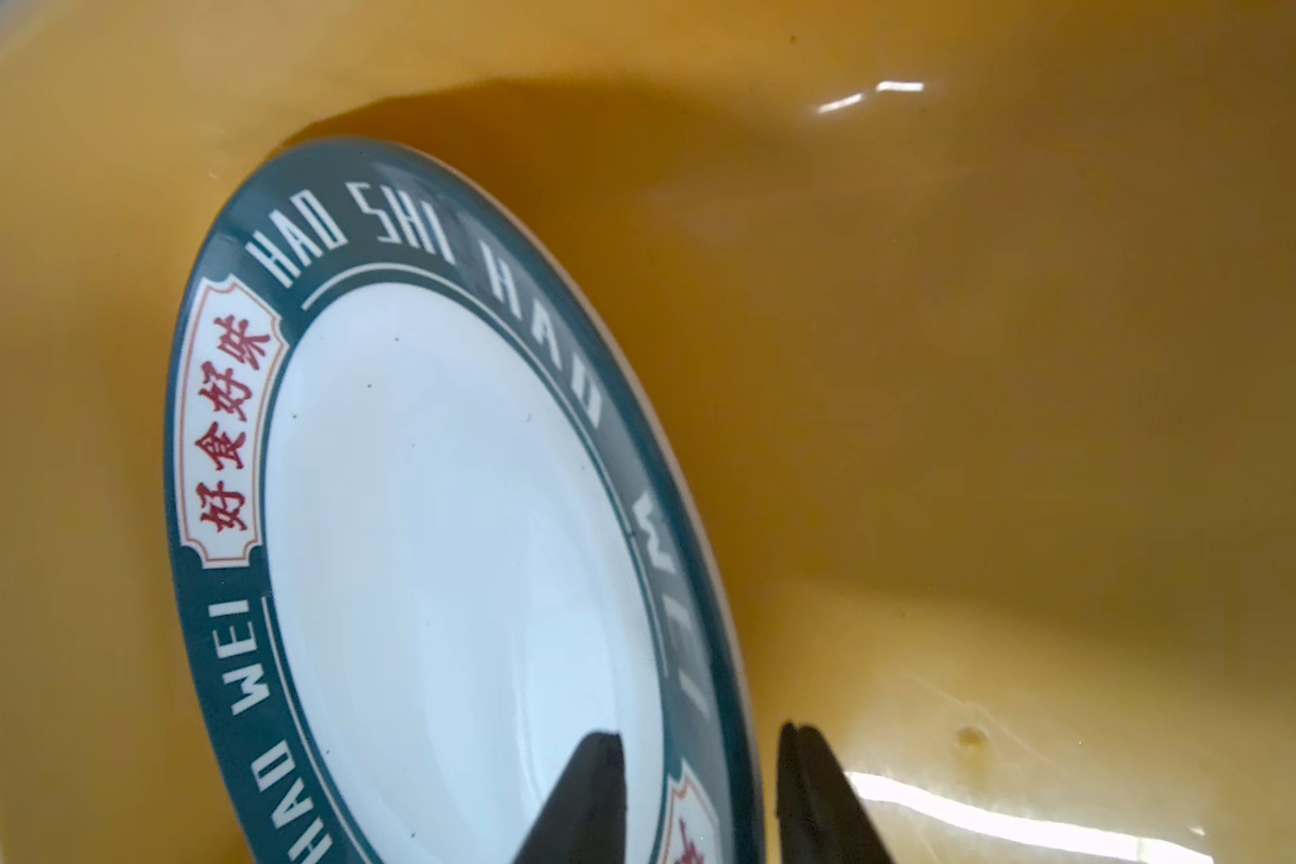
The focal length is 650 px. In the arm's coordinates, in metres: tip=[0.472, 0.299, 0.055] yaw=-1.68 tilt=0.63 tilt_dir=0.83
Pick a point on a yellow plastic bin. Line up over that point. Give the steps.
Yellow plastic bin: at (1073, 178)
Spot straight below the gripper: (695, 753)
Gap right in the picture ≈ 0.045 m
Gap up in the picture ≈ 0.079 m
Picture right, in the arm's axes = (cos(yaw), sin(yaw)) = (cos(-1.68), sin(-1.68)) = (-0.109, -0.994)
Picture up, in the arm's axes = (-sin(yaw), cos(yaw)) = (0.994, -0.109)
Move = gap right · picture right + gap up · picture up = 0.045 · (-0.109, -0.994) + 0.079 · (0.994, -0.109) = (0.074, -0.053) m
Goal = tip + move = (0.472, 0.299) + (0.074, -0.053) = (0.546, 0.246) m
Length of the move = √(0.074² + (-0.053)²) = 0.091 m
Already lined up (within 0.02 m)? 0.091 ≥ 0.02, so no
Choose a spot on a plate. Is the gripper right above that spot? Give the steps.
Plate: at (446, 578)
Spot straight below the gripper: (695, 753)
Gap right in the picture ≈ -0.080 m
Gap up in the picture ≈ 0.003 m
Picture right, in the arm's axes = (cos(yaw), sin(yaw)) = (cos(-1.68), sin(-1.68)) = (-0.109, -0.994)
Picture up, in the arm's axes = (-sin(yaw), cos(yaw)) = (0.994, -0.109)
Move = gap right · picture right + gap up · picture up = -0.080 · (-0.109, -0.994) + 0.003 · (0.994, -0.109) = (0.012, 0.079) m
Goal = tip + move = (0.472, 0.299) + (0.012, 0.079) = (0.484, 0.378) m
Length of the move = √(0.012² + 0.079²) = 0.080 m
Lined up (within 0.02 m)? 0.080 ≥ 0.02, so no
